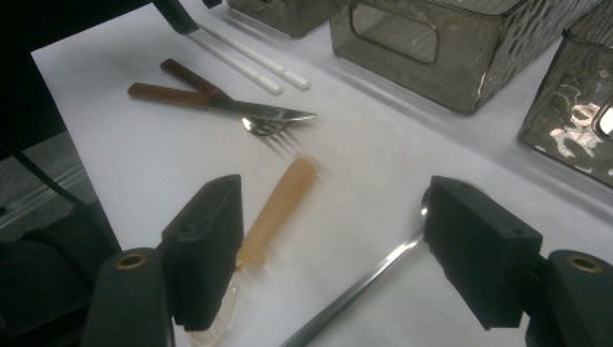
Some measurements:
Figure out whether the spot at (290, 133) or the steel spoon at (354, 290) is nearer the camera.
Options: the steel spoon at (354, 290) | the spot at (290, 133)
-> the steel spoon at (354, 290)
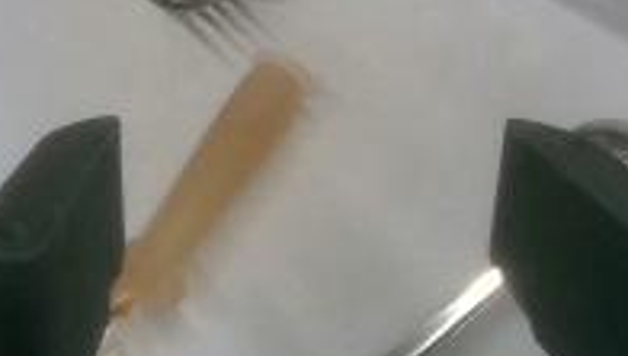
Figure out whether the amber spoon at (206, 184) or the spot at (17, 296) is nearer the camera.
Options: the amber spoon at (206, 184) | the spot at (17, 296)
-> the spot at (17, 296)
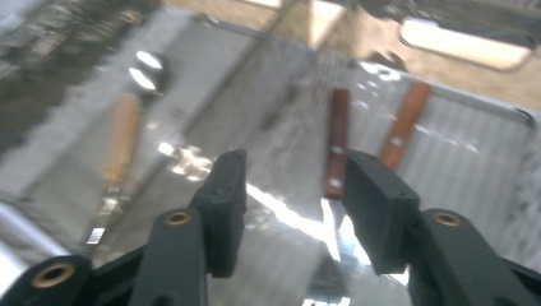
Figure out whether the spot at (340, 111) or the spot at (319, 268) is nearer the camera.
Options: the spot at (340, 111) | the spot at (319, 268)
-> the spot at (319, 268)
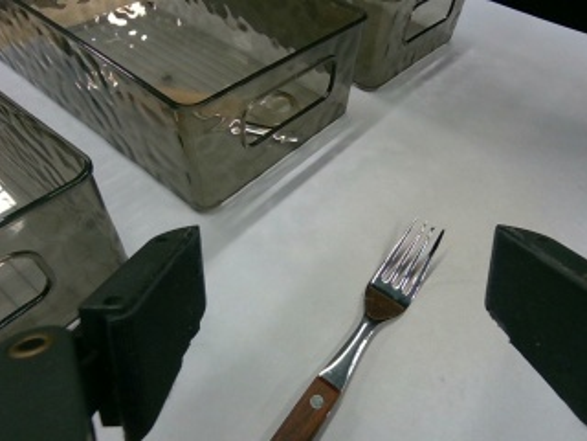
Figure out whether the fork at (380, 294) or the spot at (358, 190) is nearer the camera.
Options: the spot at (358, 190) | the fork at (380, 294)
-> the fork at (380, 294)
